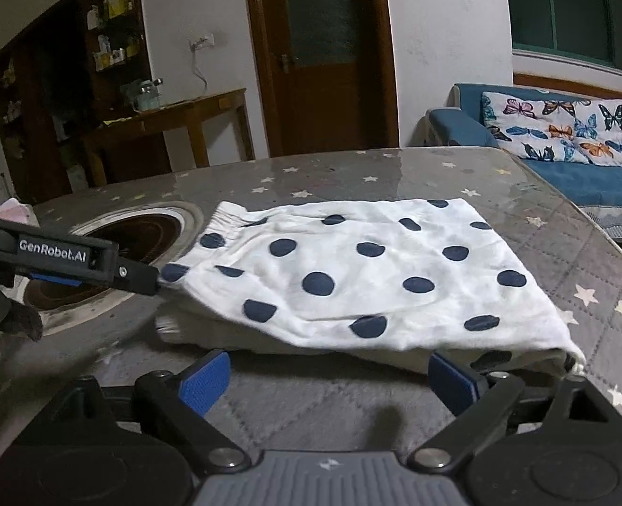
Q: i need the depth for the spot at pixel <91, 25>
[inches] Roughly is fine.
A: 79
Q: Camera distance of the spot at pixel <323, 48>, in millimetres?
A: 2163
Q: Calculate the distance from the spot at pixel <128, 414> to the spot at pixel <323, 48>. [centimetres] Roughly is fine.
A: 256
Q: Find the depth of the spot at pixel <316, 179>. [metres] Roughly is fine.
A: 0.51
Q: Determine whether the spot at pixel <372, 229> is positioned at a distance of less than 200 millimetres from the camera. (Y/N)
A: N
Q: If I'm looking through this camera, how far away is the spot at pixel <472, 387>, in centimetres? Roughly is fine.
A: 9
